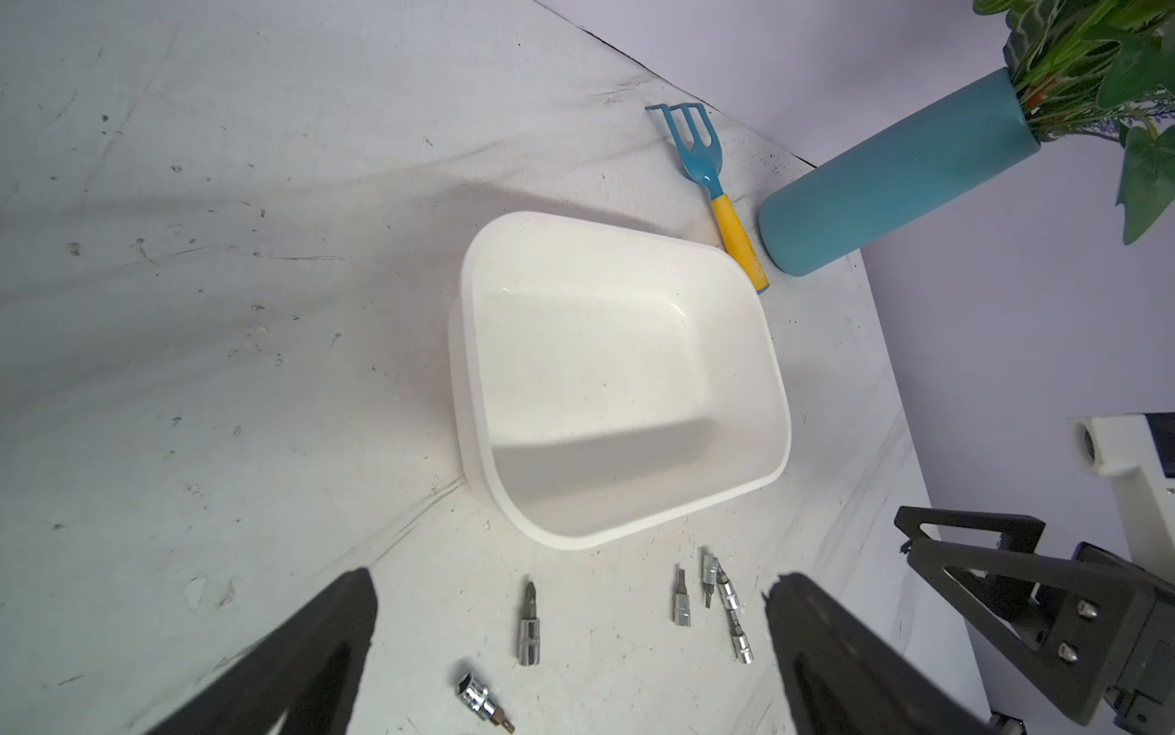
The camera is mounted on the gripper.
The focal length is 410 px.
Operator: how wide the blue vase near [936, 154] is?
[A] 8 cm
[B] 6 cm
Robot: A
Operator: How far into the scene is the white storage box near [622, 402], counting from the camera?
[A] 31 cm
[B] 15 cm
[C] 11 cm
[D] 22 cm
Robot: A
